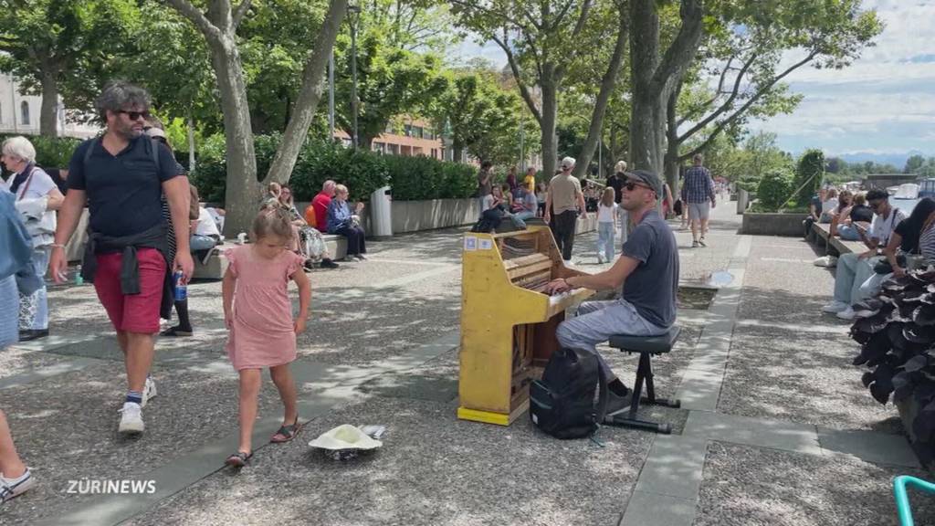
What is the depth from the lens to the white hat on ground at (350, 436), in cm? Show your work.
Edges: (308, 442), (382, 442)
Actual size across the view: about 38.9 cm
Apparent size = 382 - 308 = 74 px
Focal length: about 710 px
Distance = focal length * actual size / apparent size = 710 * 38.9 / 74 = 373.2 cm
